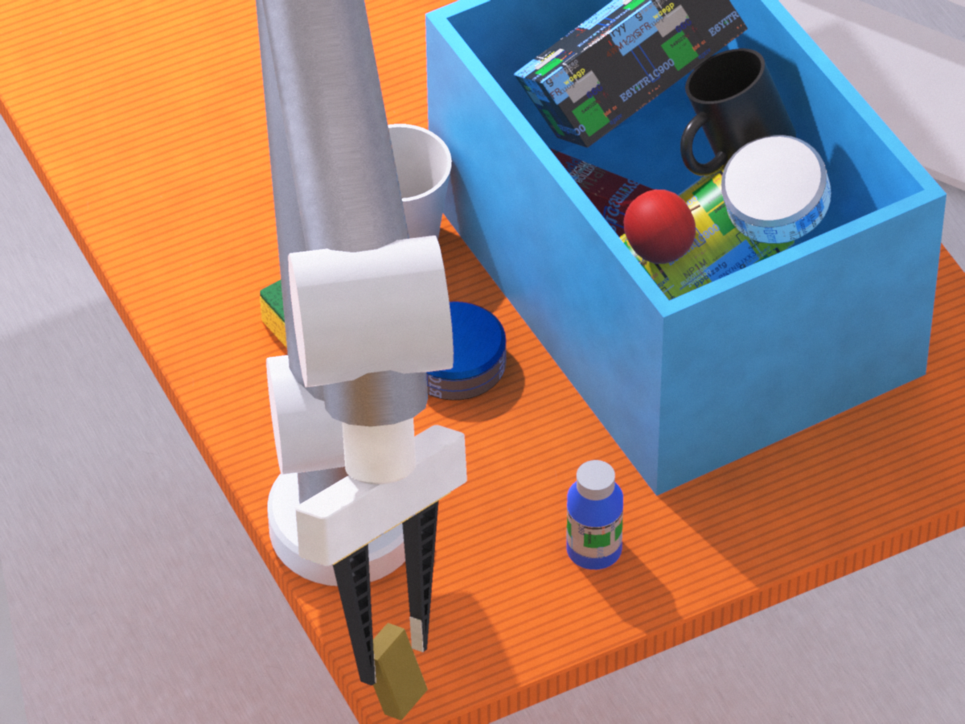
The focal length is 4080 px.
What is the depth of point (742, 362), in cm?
323.4
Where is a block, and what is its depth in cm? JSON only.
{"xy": [396, 672], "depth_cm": 289.5}
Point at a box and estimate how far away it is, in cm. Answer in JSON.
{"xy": [623, 62], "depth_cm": 330.8}
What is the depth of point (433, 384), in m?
3.355
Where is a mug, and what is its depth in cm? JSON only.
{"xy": [732, 107], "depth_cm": 327.7}
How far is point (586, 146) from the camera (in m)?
3.310
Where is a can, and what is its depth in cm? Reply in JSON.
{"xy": [776, 189], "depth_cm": 325.5}
